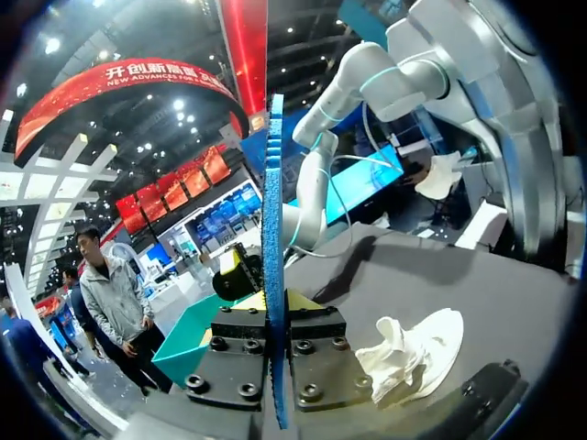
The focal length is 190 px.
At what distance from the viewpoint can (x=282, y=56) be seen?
3.581 meters

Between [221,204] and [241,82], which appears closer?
[241,82]

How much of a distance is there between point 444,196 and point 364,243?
4.436 ft

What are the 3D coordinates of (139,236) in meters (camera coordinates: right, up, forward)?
(-4.948, -0.582, 5.125)

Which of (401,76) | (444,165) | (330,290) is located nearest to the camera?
(401,76)

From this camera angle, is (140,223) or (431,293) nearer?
(431,293)

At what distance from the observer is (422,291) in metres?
0.348

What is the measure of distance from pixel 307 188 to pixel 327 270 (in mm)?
351

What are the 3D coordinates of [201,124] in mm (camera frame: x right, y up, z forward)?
(-2387, 2647, 4543)

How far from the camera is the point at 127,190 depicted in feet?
15.510

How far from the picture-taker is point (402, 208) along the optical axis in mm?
2621

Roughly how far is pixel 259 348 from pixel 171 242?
6607mm

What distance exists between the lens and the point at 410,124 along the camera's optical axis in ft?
11.637

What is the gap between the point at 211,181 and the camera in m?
5.675

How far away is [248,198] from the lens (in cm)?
571.4

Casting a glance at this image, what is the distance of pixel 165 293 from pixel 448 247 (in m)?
5.631

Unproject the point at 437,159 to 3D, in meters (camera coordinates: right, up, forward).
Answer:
(1.609, 0.638, 1.541)

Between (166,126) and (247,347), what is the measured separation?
5.412 m

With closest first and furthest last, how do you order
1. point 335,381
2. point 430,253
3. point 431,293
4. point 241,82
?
point 335,381, point 431,293, point 430,253, point 241,82

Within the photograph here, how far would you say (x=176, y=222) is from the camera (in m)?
5.518

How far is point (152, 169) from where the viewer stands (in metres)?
4.861

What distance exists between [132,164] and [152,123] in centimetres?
153.3

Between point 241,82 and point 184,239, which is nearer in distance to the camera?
point 241,82
